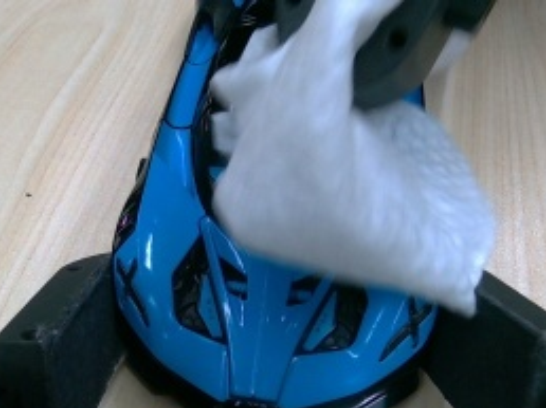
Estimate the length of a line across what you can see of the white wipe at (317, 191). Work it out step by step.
Physical size ≈ 3.8 cm
Edges: (229, 231), (446, 134)
Size in pixels = √((446 - 229)² + (231 - 134)²) = 238 px
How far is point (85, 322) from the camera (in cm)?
7.4
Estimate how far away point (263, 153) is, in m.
0.063
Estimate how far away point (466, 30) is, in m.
0.068
